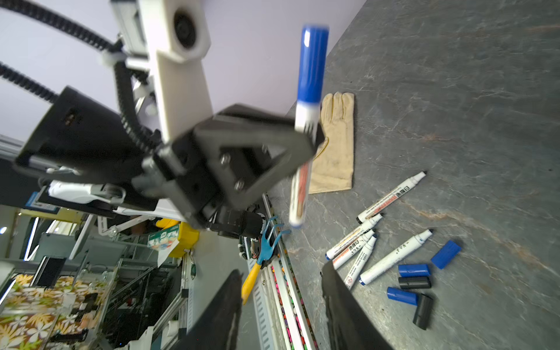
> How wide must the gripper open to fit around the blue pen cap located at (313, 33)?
0.5 inches.
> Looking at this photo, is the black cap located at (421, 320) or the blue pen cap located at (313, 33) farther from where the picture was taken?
The black cap.
